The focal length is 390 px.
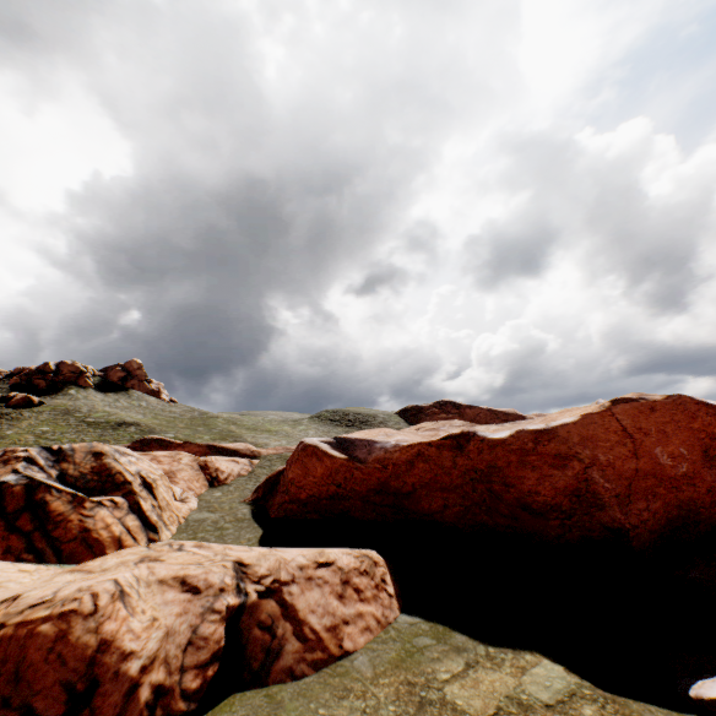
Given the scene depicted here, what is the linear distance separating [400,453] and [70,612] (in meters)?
17.6

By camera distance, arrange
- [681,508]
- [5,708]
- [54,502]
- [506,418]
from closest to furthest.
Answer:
[5,708]
[54,502]
[681,508]
[506,418]

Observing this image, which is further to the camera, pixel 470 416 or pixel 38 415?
pixel 470 416

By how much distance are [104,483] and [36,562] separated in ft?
17.6

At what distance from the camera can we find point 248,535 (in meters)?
24.1

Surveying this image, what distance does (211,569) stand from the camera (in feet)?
43.9

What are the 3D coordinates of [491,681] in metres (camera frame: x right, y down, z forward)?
(4.45, 10.88, 12.76)

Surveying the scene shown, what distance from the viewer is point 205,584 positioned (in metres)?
12.8

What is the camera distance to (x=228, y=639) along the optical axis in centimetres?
1269

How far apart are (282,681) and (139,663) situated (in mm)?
4885

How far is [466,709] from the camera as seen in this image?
11.6 m

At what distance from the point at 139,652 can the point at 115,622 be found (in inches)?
41.0

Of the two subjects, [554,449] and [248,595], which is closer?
[248,595]

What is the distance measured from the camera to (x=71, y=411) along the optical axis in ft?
184

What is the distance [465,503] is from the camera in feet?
80.9

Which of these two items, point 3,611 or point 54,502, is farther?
point 54,502

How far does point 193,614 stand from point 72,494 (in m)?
12.2

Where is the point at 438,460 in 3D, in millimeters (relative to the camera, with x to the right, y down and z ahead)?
(5012, 6519, 24259)

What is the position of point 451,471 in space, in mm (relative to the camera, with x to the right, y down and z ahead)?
(5845, 7198, 24207)

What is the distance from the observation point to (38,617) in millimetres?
10068

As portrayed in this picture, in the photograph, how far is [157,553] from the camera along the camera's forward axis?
15151 millimetres

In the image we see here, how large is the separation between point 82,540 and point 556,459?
81.2 ft

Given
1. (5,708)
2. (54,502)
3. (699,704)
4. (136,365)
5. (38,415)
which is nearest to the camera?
(5,708)
